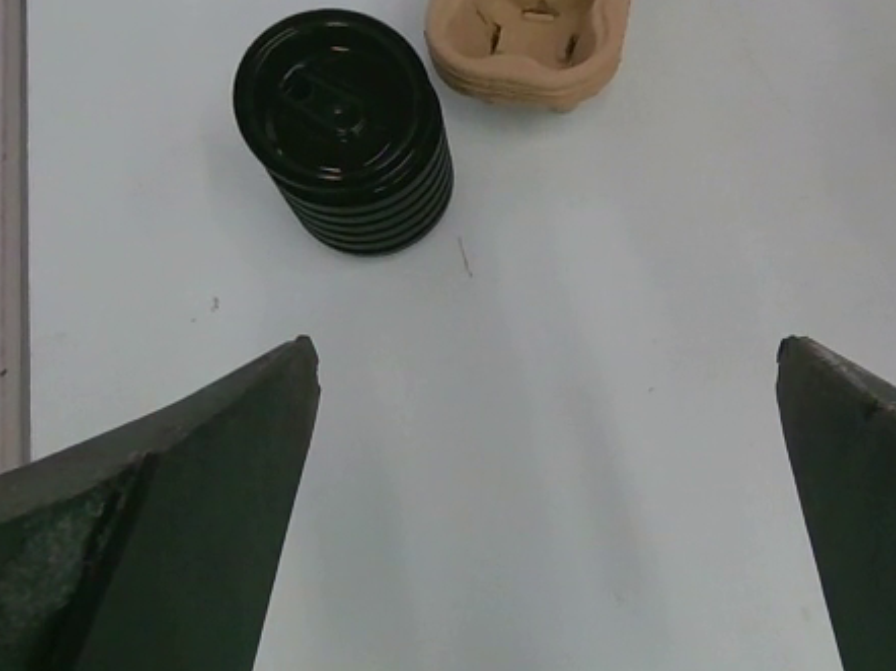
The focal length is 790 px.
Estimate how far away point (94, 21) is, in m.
0.51
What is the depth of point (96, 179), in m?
0.47
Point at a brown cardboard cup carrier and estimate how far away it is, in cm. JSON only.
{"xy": [530, 5], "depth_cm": 46.6}
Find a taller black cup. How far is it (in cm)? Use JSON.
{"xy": [335, 100], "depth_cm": 38.0}
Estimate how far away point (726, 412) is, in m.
0.40
